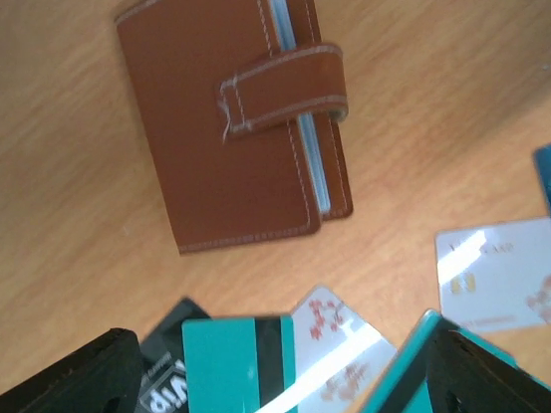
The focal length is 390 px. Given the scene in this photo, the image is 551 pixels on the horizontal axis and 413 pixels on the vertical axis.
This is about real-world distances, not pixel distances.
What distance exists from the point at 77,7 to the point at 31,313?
14.3 centimetres

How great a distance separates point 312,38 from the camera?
0.170m

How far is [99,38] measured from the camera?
17.4 centimetres

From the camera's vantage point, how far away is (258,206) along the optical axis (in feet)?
0.480

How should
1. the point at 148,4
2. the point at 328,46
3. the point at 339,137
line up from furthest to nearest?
the point at 339,137, the point at 148,4, the point at 328,46

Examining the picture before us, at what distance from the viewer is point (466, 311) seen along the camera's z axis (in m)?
0.189

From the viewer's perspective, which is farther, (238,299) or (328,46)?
(238,299)

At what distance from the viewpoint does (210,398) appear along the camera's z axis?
0.626ft

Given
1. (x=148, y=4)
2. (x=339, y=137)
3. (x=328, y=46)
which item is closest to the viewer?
(x=328, y=46)

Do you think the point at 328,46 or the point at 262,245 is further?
the point at 262,245

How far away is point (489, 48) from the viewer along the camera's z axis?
17.6cm

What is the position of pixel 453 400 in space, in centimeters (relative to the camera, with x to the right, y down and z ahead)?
(3.8, 4.2, 8.2)

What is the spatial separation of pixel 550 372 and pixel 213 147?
201 mm

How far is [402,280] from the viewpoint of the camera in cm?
18.7

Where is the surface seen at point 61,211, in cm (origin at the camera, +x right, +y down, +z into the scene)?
(-10.0, 0.2, 18.2)

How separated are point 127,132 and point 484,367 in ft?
0.537

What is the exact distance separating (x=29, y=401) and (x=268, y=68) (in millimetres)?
111

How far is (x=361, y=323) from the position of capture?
0.189m

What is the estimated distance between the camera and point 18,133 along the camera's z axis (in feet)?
0.585

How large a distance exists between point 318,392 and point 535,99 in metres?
0.174

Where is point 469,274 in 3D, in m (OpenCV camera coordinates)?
(0.095, 0.033, 0.187)

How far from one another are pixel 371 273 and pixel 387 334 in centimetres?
3.3

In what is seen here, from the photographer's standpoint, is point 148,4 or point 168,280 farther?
point 168,280
